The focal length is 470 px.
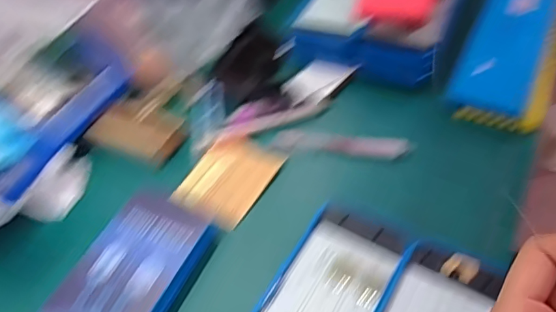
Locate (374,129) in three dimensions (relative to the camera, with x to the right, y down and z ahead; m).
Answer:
(0.099, -0.027, 0.475)

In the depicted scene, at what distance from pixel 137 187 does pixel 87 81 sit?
130mm

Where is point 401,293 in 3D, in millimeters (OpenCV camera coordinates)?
(99, 110, 371)

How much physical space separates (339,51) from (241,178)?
187mm

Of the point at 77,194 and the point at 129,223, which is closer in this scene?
the point at 129,223

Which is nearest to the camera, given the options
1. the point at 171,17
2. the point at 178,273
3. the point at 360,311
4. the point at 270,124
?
the point at 360,311

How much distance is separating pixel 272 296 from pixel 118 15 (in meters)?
0.384

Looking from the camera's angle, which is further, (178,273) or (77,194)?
(77,194)

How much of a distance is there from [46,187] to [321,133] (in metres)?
0.275

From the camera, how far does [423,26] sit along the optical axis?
0.499 m

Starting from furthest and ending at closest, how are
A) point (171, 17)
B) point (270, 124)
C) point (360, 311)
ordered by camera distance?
1. point (171, 17)
2. point (270, 124)
3. point (360, 311)

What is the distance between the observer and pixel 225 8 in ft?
1.838

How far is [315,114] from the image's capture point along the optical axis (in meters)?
0.511

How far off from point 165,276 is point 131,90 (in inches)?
9.70

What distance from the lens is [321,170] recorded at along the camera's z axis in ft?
1.575

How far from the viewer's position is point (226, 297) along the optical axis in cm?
45.7

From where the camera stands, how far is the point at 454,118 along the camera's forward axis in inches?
18.63

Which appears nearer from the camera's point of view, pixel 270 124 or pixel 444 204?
pixel 444 204

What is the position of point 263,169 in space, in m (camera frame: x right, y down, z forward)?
(-0.013, 0.013, 0.483)

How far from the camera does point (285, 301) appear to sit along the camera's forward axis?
390 mm

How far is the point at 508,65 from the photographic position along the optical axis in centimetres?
63.4

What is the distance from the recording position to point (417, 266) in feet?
1.259

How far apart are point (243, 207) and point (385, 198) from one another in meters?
0.141
